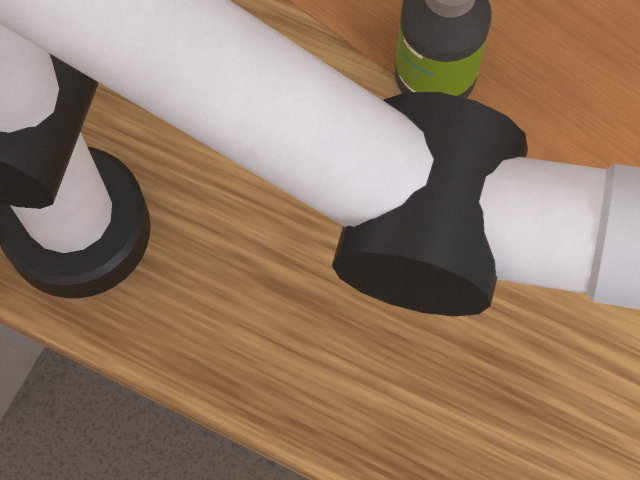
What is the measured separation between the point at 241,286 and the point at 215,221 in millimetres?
46

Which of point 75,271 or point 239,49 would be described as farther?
point 75,271

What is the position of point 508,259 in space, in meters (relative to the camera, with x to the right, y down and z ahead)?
(0.077, 0.008, 0.495)

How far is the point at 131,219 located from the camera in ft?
2.369

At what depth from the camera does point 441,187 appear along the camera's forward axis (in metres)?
0.488

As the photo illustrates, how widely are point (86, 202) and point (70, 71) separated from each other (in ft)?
0.357

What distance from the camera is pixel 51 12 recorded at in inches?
16.72

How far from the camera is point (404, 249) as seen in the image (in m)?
0.479

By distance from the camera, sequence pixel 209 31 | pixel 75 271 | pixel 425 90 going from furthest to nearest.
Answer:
pixel 425 90
pixel 75 271
pixel 209 31

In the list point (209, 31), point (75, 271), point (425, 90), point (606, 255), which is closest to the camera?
point (209, 31)

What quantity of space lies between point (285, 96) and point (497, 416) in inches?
12.80

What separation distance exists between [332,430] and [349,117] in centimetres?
29.0

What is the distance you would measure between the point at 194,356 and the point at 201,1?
0.326 m

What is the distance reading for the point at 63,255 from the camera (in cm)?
71.5

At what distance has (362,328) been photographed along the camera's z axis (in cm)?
73.5

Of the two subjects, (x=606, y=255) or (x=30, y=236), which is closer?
(x=606, y=255)

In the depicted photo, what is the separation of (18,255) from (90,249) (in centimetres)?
4.2

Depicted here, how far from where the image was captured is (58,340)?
0.733 metres

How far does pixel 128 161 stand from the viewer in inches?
30.44

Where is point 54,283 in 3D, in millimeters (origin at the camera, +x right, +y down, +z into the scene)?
(-156, 26, 713)

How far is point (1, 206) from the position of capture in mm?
725

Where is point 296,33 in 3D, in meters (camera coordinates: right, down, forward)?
(-0.016, -0.137, 0.804)
